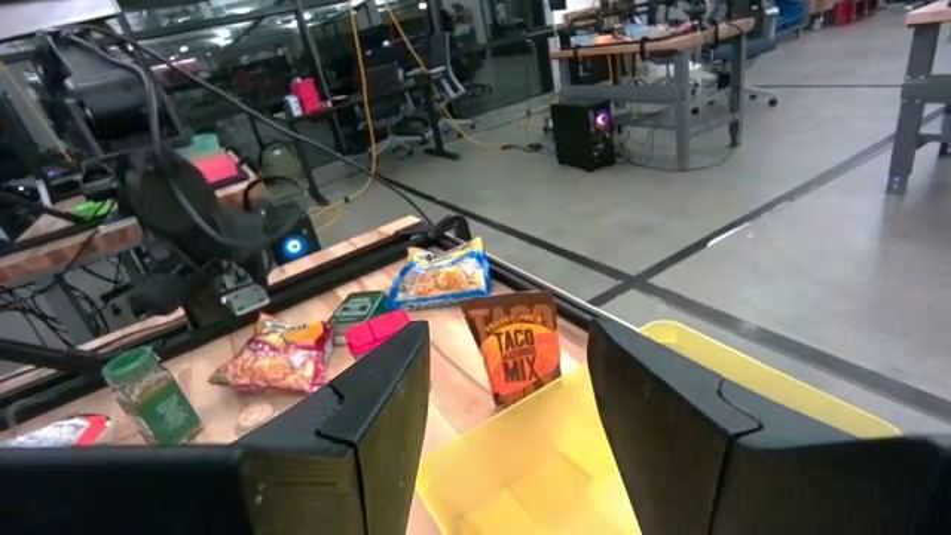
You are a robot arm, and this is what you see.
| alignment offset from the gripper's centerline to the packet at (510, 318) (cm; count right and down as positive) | (2, 13) |
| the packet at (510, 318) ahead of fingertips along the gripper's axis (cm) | 27 |
